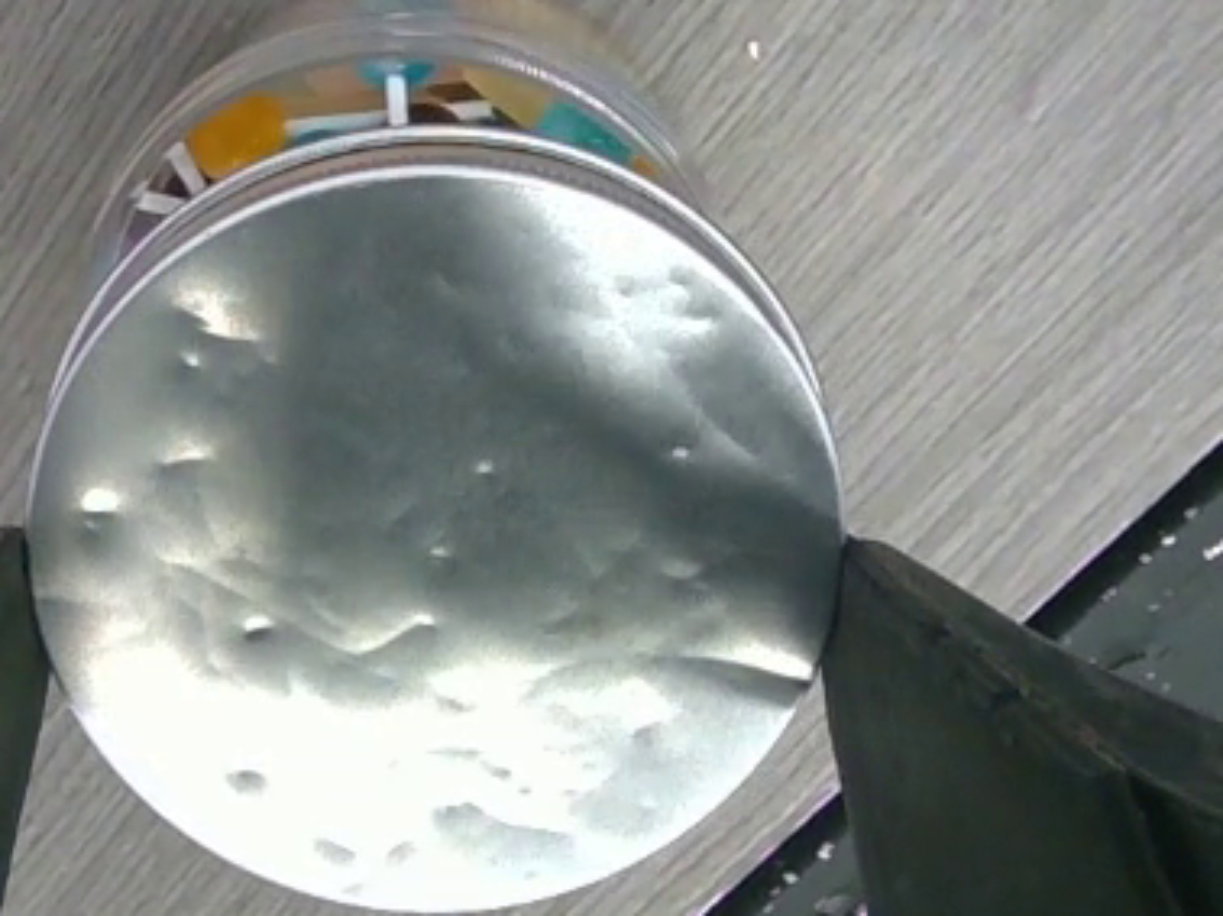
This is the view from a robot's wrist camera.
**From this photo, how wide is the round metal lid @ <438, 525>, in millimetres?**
79

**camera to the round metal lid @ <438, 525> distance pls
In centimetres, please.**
13.7

